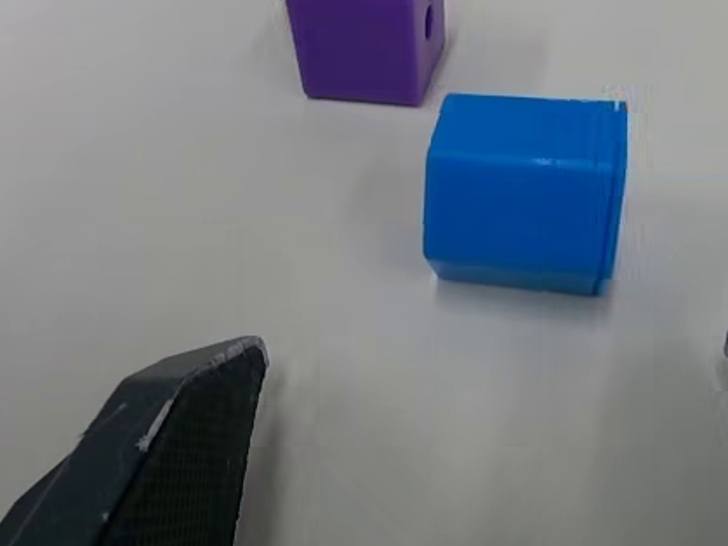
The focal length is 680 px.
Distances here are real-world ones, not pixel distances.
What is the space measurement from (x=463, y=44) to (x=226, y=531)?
14.1 cm

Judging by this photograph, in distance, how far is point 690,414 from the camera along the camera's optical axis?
9.9 cm

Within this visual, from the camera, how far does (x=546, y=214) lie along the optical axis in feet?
0.337

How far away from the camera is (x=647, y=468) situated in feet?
0.309

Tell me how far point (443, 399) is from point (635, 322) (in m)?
0.036

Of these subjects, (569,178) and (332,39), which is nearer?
(569,178)

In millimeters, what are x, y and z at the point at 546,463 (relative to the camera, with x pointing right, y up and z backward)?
(27, -28, -97)

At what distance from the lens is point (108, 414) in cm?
7.2

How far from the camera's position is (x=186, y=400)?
2.94 inches

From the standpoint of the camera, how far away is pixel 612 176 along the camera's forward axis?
0.319 feet

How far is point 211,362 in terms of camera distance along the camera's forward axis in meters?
0.083

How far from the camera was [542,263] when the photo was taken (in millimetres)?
107

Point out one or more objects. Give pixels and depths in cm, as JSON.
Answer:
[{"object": "purple block", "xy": [365, 13], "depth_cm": 14.8}, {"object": "blue block", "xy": [527, 211], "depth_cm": 10.3}]

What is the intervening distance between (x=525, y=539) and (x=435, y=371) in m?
0.031

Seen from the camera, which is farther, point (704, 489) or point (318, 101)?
point (318, 101)

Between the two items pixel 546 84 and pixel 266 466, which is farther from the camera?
pixel 546 84

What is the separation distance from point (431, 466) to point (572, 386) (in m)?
0.026

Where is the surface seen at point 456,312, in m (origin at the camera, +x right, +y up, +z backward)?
(0.016, -0.007, -0.118)
